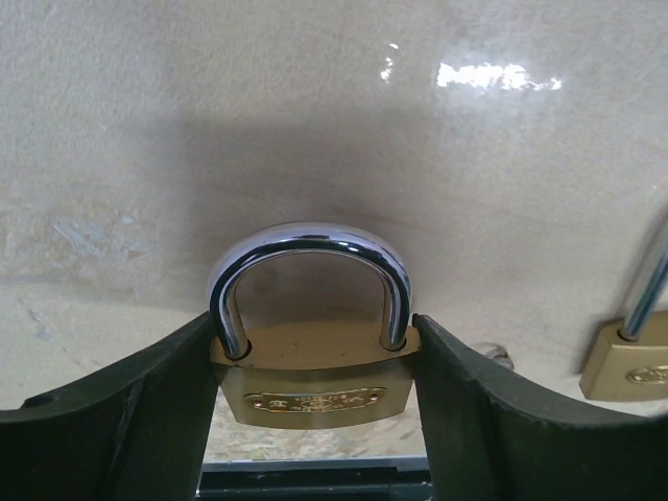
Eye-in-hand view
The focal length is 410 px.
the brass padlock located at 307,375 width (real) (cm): 5.4
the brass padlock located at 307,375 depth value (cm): 11.9
